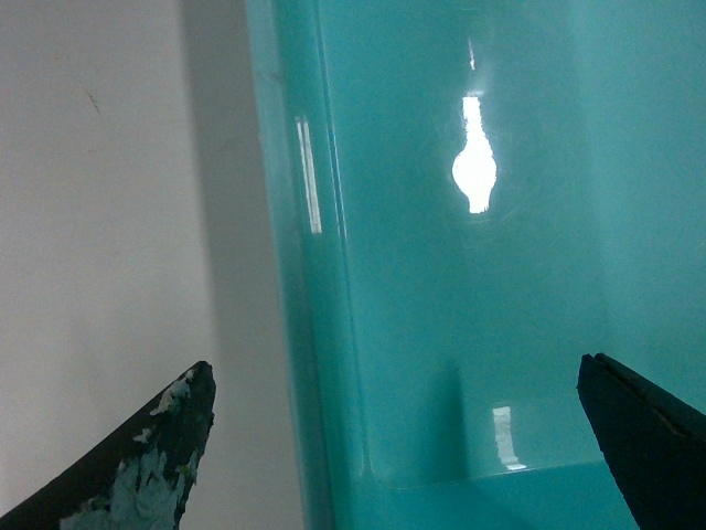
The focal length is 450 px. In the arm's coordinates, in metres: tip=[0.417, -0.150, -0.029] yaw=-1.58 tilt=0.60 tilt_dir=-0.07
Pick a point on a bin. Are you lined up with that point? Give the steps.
Bin: at (473, 276)
Going straight down, the gripper lands at: (383, 349)
Offset right in the image ~ 0.033 m
Offset up in the image ~ 0.024 m
Image right, in the arm's axes = (cos(yaw), sin(yaw)) = (cos(-1.58), sin(-1.58)) = (-0.009, -1.000)
Image up, in the arm's axes = (-sin(yaw), cos(yaw)) = (1.000, -0.009)
Move = offset right * image right + offset up * image up = 0.033 * (-0.009, -1.000) + 0.024 * (1.000, -0.009) = (0.024, -0.033) m
Goal = tip + move = (0.417, -0.150) + (0.024, -0.033) = (0.441, -0.183) m
Distance to move = sqrt(0.024**2 + (-0.033)**2) = 0.041 m
Lined up (within 0.02 m)? 0.041 >= 0.02, so no
